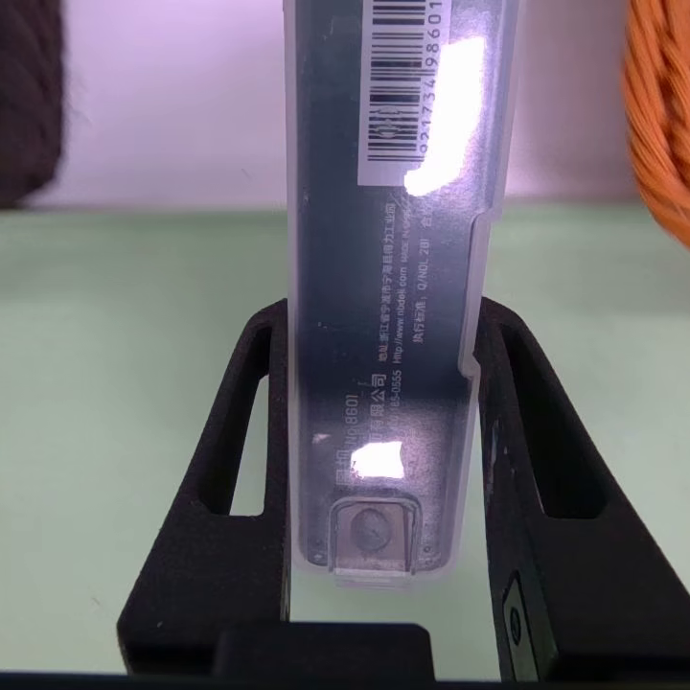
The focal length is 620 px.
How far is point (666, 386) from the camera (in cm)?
23.6
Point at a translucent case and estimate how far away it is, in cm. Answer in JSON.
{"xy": [401, 63], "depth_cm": 8.8}
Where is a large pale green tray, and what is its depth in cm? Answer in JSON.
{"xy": [94, 305], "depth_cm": 29.5}
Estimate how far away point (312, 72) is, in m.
0.089
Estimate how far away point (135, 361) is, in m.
0.289
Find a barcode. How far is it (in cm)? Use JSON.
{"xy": [392, 118], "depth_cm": 9.0}
